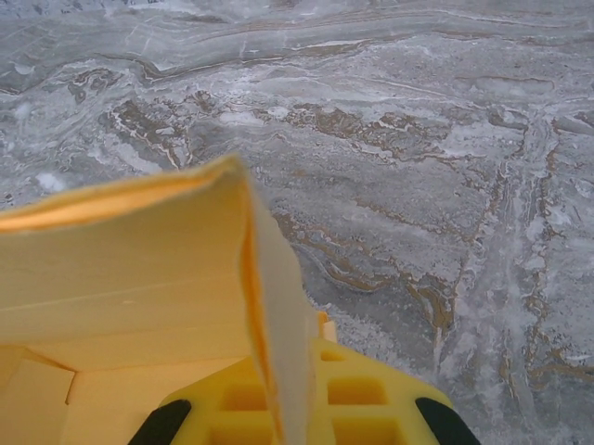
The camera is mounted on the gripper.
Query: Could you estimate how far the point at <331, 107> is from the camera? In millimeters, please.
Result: 282 mm, roughly.
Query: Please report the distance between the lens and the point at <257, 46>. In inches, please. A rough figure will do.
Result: I'd estimate 13 in.
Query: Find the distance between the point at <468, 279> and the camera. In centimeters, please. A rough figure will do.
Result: Its depth is about 20 cm.
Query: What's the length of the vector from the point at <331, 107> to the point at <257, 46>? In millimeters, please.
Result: I'd say 112 mm.
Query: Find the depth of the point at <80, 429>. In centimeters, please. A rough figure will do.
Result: Estimated at 17 cm.
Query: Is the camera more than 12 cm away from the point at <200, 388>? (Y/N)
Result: N.
